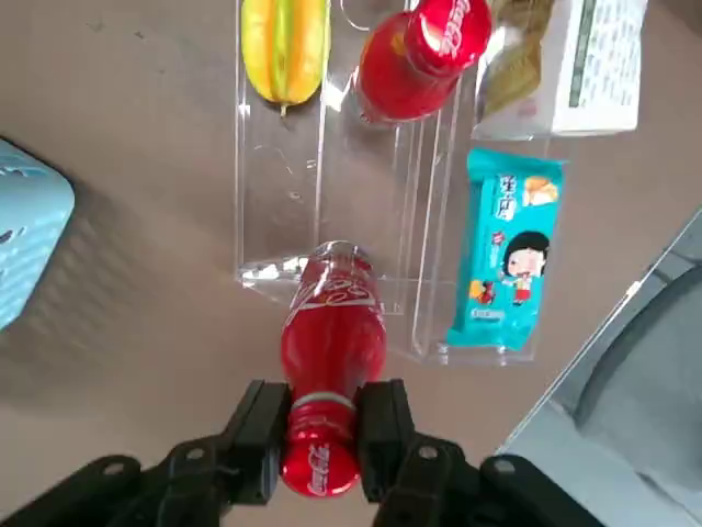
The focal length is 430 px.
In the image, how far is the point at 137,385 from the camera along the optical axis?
45.0cm

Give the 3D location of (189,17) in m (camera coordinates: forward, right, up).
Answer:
(0.367, -0.144, 0.219)

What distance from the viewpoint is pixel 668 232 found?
45.6cm

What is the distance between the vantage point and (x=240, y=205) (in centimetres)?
41.1

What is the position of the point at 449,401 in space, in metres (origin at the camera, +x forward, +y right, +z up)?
(0.486, 0.109, -0.153)

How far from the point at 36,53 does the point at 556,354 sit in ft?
1.943

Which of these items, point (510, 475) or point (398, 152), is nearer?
point (510, 475)

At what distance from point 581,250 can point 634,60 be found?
32.4 cm

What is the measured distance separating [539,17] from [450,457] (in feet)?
0.592

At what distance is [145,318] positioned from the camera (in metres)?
0.432

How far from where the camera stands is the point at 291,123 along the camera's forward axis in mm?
396

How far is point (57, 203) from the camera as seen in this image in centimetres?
36.2

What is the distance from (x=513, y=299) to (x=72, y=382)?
447 millimetres

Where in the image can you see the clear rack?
(330, 187)

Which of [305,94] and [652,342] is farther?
[652,342]

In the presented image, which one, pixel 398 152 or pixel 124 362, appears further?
pixel 124 362

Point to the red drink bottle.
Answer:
[330, 342]

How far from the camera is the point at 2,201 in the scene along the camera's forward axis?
0.282 m

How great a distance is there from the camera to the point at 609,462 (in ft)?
3.141
